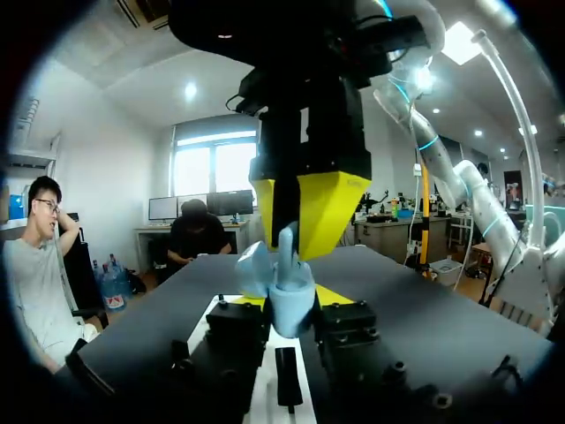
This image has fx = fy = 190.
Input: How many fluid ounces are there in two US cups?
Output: 16 fluid ounces
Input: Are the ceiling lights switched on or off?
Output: Switched on
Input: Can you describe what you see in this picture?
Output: A pale blue object is in front of a black and yellow gripper over a dark table in a lab-like room, with a person in glasses sitting on the left, another person in dark clothes farther back, and a white robot arm on the right.
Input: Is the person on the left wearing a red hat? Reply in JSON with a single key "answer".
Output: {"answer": "no"}
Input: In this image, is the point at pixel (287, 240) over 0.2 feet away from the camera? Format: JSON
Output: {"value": true}
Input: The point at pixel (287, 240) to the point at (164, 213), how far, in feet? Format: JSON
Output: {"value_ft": 9.3}
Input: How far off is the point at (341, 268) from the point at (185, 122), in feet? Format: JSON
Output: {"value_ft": 11.3}
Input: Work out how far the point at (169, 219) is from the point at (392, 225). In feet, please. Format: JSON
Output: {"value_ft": 9.1}
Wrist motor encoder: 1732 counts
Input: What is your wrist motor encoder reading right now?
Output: 1732 counts
